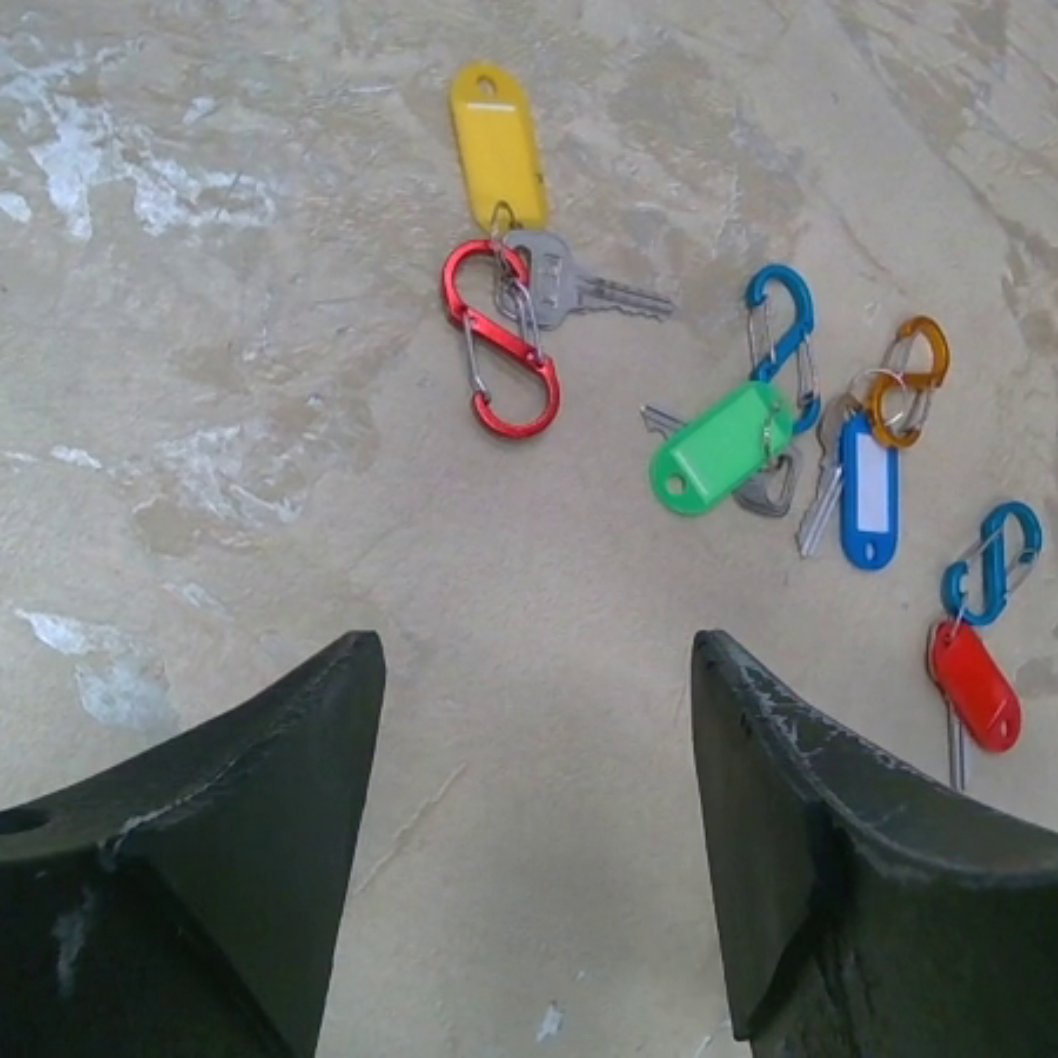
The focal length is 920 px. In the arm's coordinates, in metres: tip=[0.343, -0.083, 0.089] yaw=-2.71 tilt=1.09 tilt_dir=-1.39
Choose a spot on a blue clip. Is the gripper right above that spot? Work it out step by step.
Blue clip: at (781, 325)
Going straight down, the gripper lands at: (409, 665)
Offset right in the picture ≈ 0.109 m
Offset up in the picture ≈ 0.103 m
Picture right, in the arm's axes = (cos(yaw), sin(yaw)) = (cos(-2.71), sin(-2.71)) = (-0.908, -0.418)
Picture up, in the arm's axes = (-sin(yaw), cos(yaw)) = (0.418, -0.908)
Move = offset right × picture right + offset up × picture up = 0.109 × (-0.908, -0.418) + 0.103 × (0.418, -0.908) = (-0.056, -0.139) m
New position = tip + move = (0.343, -0.083) + (-0.056, -0.139) = (0.287, -0.222) m
Distance to move = √((-0.056)² + (-0.139)²) = 0.150 m
Lined up (within 0.02 m)? 0.150 ≥ 0.02, so no
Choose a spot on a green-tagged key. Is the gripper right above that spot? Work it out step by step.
Green-tagged key: at (715, 447)
Going straight down, the gripper lands at: (409, 665)
Offset right in the picture ≈ 0.082 m
Offset up in the picture ≈ 0.060 m
Picture right, in the arm's axes = (cos(yaw), sin(yaw)) = (cos(-2.71), sin(-2.71)) = (-0.908, -0.418)
Picture up, in the arm's axes = (-sin(yaw), cos(yaw)) = (0.418, -0.908)
Move = offset right × picture right + offset up × picture up = 0.082 × (-0.908, -0.418) + 0.060 × (0.418, -0.908) = (-0.049, -0.089) m
New position = tip + move = (0.343, -0.083) + (-0.049, -0.089) = (0.294, -0.172) m
Distance to move = √((-0.049)² + (-0.089)²) = 0.102 m
Lined up (within 0.02 m)? 0.102 ≥ 0.02, so no
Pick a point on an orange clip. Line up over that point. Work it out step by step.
Orange clip: at (908, 377)
Going straight down, the gripper lands at: (409, 665)
Offset right in the picture ≈ 0.156 m
Offset up in the picture ≈ 0.092 m
Picture right, in the arm's axes = (cos(yaw), sin(yaw)) = (cos(-2.71), sin(-2.71)) = (-0.908, -0.418)
Picture up, in the arm's axes = (-sin(yaw), cos(yaw)) = (0.418, -0.908)
Move = offset right × picture right + offset up × picture up = 0.156 × (-0.908, -0.418) + 0.092 × (0.418, -0.908) = (-0.103, -0.149) m
New position = tip + move = (0.343, -0.083) + (-0.103, -0.149) = (0.240, -0.232) m
Distance to move = √((-0.103)² + (-0.149)²) = 0.181 m
Lined up to begin with (within 0.02 m)? 0.181 ≥ 0.02, so no
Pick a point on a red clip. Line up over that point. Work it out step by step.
Red clip: at (499, 342)
Going straight down, the gripper lands at: (409, 665)
Offset right in the picture ≈ 0.017 m
Offset up in the picture ≈ 0.079 m
Picture right, in the arm's axes = (cos(yaw), sin(yaw)) = (cos(-2.71), sin(-2.71)) = (-0.908, -0.418)
Picture up, in the arm's axes = (-sin(yaw), cos(yaw)) = (0.418, -0.908)
Move = offset right × picture right + offset up × picture up = 0.017 × (-0.908, -0.418) + 0.079 × (0.418, -0.908) = (0.018, -0.079) m
New position = tip + move = (0.343, -0.083) + (0.018, -0.079) = (0.361, -0.162) m
Distance to move = √(0.018² + (-0.079)²) = 0.081 m
Lined up to begin with (within 0.02 m)? 0.081 ≥ 0.02, so no
